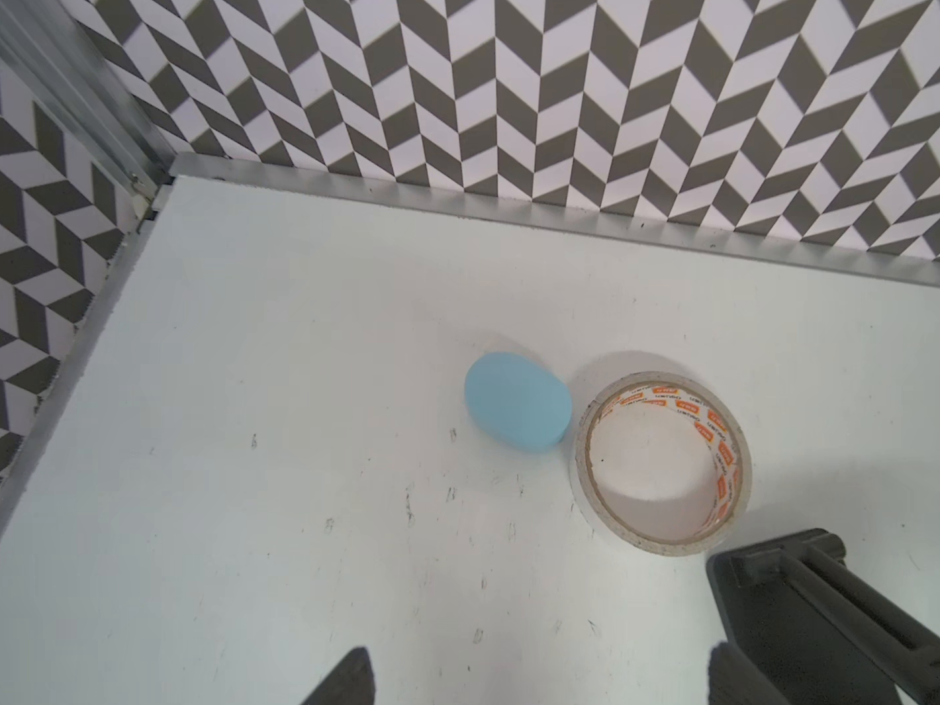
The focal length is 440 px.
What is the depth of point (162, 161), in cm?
33.5
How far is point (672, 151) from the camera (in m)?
0.29
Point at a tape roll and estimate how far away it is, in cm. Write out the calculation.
Location: (731, 478)
Edge pixels: (607, 526), (716, 399)
Apparent size = sqrt((716 - 607)^2 + (526 - 399)^2) = 167 px
True size ≈ 9.1 cm
Depth = focal length * true size / apparent size = 440 * 9.1 / 167 = 24.0 cm
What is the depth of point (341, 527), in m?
0.23
